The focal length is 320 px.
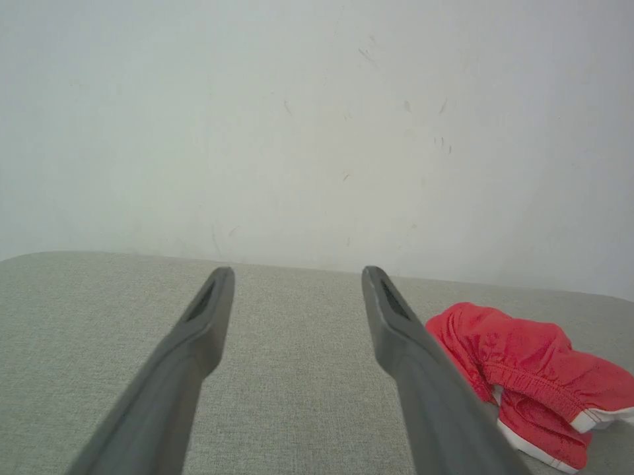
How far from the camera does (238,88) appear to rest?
540 mm

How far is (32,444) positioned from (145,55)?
0.539 meters

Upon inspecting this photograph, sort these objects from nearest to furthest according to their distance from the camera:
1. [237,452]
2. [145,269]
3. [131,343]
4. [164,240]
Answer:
[237,452] < [131,343] < [145,269] < [164,240]

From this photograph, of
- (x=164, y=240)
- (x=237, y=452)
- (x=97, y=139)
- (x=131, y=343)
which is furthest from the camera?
(x=164, y=240)

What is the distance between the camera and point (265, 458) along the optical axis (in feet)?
0.713

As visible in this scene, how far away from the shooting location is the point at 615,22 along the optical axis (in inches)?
20.96

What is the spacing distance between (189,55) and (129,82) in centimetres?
11.1

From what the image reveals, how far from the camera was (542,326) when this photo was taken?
28.6 centimetres

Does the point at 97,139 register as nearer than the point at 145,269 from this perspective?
No

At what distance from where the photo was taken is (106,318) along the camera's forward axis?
0.328 metres

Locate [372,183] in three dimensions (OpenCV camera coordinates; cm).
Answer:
(10.5, -10.2, 61.6)

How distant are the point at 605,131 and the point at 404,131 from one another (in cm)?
39.2

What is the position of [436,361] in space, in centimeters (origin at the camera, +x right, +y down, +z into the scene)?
(2.7, 2.8, 7.2)

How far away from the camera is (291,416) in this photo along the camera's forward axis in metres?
0.249

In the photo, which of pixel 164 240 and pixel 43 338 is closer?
pixel 43 338

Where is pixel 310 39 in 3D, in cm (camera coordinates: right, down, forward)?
(-1.1, -31.4, 52.0)

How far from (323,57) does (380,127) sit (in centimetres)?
14.8

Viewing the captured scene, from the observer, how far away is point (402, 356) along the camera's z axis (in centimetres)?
7.7

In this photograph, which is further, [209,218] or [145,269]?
[209,218]

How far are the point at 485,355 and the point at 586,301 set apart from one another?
1.248 feet

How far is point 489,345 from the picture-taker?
281 mm

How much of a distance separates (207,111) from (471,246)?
1.901 feet

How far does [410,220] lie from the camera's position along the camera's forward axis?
2.133 ft
